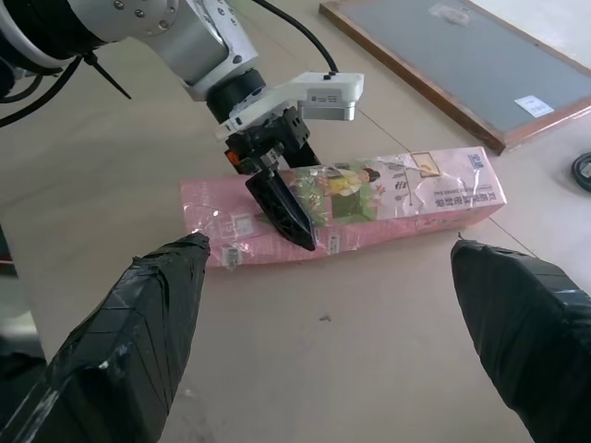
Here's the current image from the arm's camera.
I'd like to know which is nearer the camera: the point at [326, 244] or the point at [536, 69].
The point at [326, 244]
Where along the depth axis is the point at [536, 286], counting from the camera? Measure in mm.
69 millimetres
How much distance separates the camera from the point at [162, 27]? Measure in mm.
224 millimetres
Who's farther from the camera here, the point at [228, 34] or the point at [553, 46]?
The point at [553, 46]
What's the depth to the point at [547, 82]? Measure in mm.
454 millimetres
